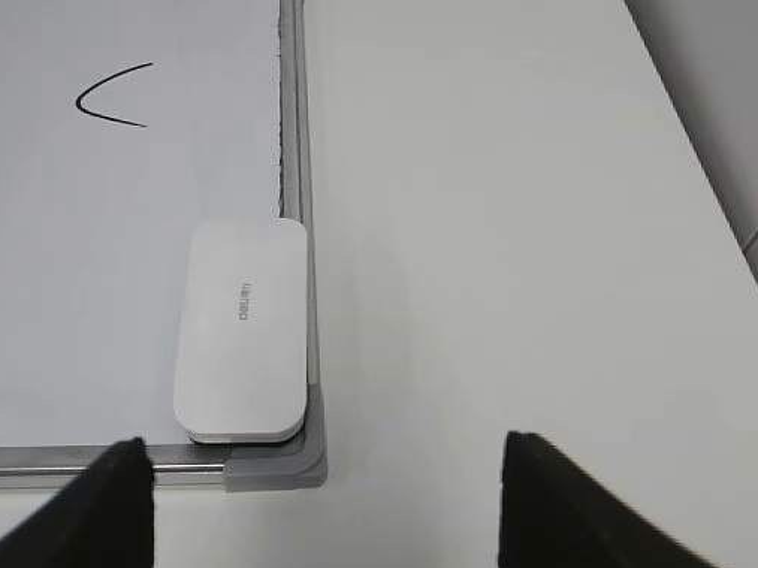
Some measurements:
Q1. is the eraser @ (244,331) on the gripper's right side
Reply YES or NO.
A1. NO

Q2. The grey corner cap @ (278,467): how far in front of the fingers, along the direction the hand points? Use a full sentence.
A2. Moving straight along its axis, the tool tip reaches the level of the grey corner cap @ (278,467) after 171 millimeters.

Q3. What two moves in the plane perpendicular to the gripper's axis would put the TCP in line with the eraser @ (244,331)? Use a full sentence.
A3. It's 34 millimeters to the left and 70 millimeters down in the gripper's frame.

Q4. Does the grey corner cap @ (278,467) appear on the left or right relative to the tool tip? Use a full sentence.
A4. Compared with the jaws, the grey corner cap @ (278,467) is off to the left.

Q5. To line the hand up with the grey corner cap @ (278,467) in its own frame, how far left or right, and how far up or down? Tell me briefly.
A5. It's 18 millimeters to the left and 116 millimeters down.

